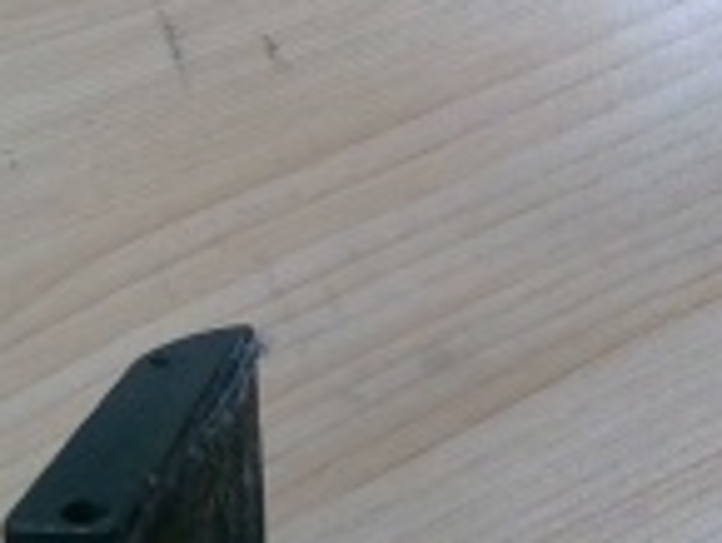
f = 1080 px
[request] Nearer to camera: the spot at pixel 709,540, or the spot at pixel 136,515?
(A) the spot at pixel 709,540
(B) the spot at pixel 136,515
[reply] B
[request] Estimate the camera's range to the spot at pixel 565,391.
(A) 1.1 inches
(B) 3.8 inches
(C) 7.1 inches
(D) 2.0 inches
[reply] C
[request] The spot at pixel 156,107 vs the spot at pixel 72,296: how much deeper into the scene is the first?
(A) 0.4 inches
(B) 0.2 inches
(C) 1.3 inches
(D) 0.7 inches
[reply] C
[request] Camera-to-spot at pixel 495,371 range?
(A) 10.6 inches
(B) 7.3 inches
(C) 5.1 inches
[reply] B
